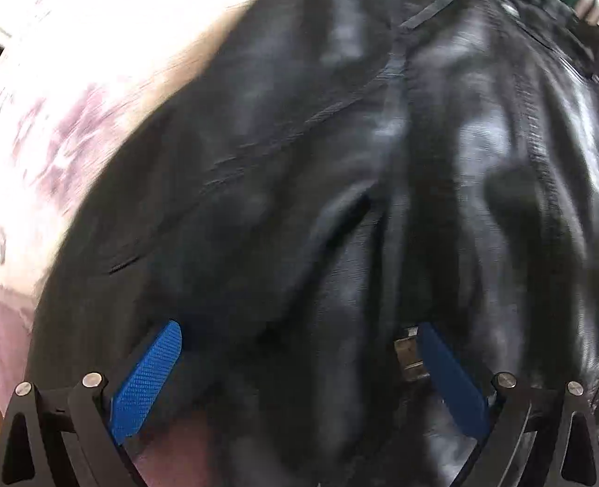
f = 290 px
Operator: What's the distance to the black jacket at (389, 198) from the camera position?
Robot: 13.5 centimeters.
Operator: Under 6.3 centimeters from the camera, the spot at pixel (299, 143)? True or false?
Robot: False.
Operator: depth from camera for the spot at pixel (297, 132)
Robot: 13.8 centimeters.
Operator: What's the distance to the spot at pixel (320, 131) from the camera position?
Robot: 13.8 centimeters.
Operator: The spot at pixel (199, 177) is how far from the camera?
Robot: 13.8 centimeters.
